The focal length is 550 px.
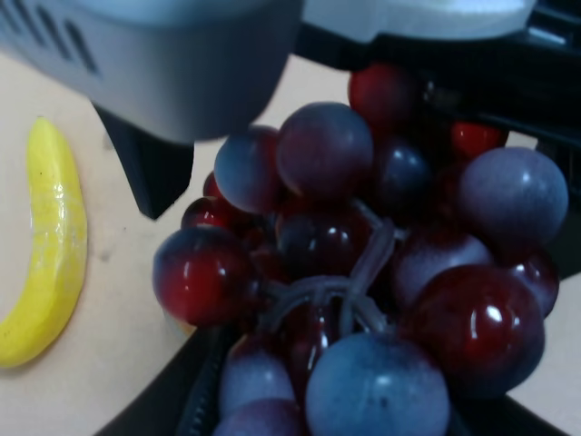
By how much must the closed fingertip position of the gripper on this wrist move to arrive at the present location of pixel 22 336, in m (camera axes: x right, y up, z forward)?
(-0.197, -0.056, 0.280)

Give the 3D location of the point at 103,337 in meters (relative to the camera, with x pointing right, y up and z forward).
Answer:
(-0.139, -0.087, 0.411)

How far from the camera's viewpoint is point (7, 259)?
440 mm

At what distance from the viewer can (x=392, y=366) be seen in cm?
7.7

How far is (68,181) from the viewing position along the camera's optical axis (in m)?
0.427

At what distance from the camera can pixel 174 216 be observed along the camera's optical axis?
0.417 meters

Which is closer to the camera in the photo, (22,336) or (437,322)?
(437,322)

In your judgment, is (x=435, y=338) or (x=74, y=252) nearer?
(x=435, y=338)

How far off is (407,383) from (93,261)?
388mm

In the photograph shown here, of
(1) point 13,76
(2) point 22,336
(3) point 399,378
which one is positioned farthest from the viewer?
(1) point 13,76

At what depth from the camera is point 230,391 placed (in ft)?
0.301

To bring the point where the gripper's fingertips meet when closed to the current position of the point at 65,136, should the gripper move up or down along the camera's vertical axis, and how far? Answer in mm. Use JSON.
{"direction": "up", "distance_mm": 94}

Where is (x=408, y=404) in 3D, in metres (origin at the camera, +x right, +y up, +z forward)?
(0.015, -0.025, 0.074)

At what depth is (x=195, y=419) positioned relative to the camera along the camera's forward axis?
0.080m

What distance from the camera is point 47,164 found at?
1.399ft

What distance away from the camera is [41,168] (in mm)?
426

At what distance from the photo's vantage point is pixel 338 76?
402mm

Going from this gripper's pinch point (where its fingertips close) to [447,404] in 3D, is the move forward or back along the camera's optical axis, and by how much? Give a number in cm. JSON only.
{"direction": "back", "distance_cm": 4.2}

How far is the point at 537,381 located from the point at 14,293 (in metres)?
0.379

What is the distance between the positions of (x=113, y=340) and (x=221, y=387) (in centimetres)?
34.2

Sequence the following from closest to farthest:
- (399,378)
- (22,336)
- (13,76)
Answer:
(399,378) → (22,336) → (13,76)

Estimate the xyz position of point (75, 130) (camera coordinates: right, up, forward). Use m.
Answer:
(-0.174, 0.071, 0.447)

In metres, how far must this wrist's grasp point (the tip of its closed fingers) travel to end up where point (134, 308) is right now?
0.315

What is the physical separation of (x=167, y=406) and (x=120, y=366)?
34.8 cm

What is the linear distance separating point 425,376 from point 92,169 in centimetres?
40.5

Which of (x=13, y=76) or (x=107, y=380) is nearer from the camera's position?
(x=107, y=380)

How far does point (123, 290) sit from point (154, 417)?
0.353 m
